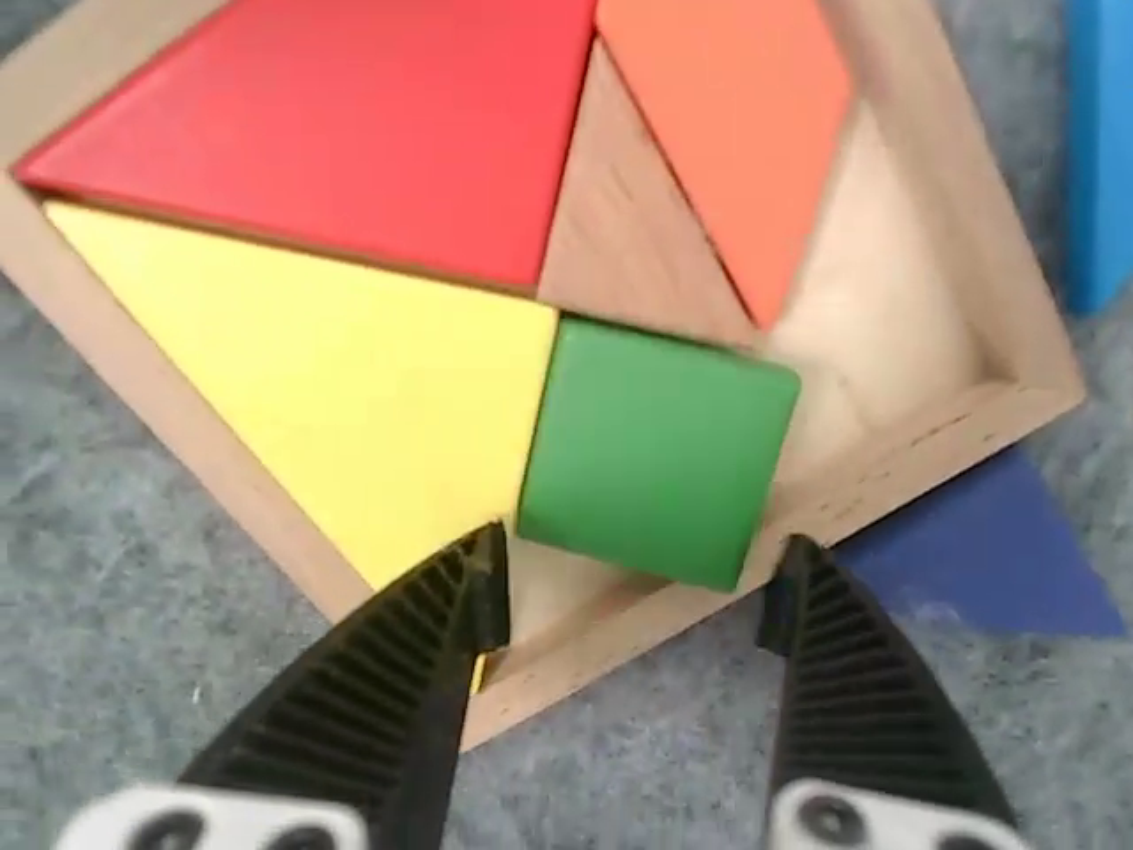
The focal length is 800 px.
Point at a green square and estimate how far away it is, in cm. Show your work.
Position in the image: (654, 454)
Endpoints: (538, 422), (769, 483)
Size in pixels = sqrt((769 - 538)^2 + (483 - 422)^2) = 239 px
Actual size ≈ 3.7 cm
Distance from the camera = focal length * actual size / size in pixels = 800 * 3.7 / 239 = 12.4 cm
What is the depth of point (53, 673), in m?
0.139
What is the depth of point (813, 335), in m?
0.127
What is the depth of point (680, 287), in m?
0.120
